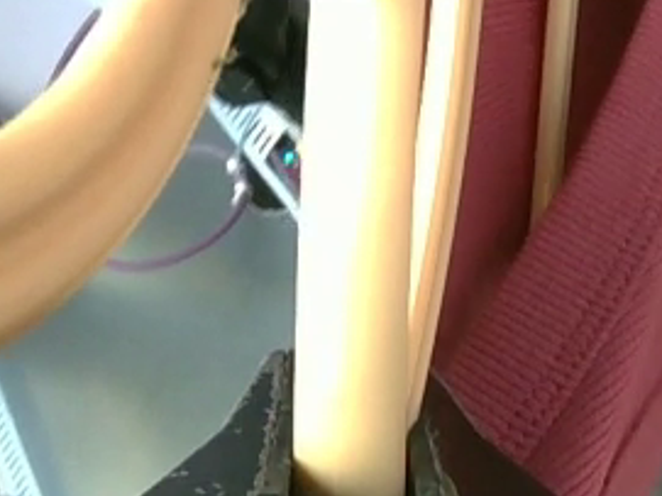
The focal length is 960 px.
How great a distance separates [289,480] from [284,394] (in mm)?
22

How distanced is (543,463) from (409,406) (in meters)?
0.053

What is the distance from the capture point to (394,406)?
0.102 meters

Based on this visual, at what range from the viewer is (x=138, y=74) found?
67 mm

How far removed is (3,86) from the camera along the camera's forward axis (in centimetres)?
90.4

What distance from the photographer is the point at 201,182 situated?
760 millimetres

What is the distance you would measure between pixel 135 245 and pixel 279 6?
28.9 cm

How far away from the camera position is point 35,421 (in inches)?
32.92

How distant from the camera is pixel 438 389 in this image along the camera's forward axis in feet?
0.395

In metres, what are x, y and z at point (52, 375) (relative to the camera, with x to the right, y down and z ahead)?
(-0.240, 0.110, 0.834)

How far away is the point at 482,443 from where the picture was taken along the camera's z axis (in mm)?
102

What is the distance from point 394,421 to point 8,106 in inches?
35.02

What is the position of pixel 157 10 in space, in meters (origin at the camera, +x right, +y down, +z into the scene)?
(-0.012, -0.017, 0.069)

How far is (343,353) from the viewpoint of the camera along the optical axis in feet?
0.329

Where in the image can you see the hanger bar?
(367, 140)

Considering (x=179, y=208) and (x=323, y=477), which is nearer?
(x=323, y=477)
